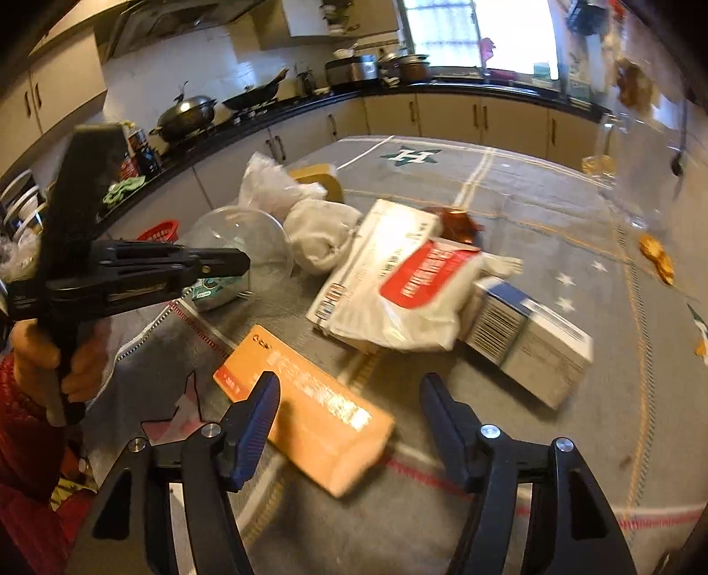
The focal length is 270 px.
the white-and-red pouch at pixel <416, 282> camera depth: 14.4 centimeters
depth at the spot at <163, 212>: 75.7 centimeters
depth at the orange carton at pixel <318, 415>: 12.2 centimeters
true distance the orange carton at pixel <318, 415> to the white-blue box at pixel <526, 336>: 11.0 centimeters
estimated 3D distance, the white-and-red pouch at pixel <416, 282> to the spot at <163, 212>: 97.7 centimeters
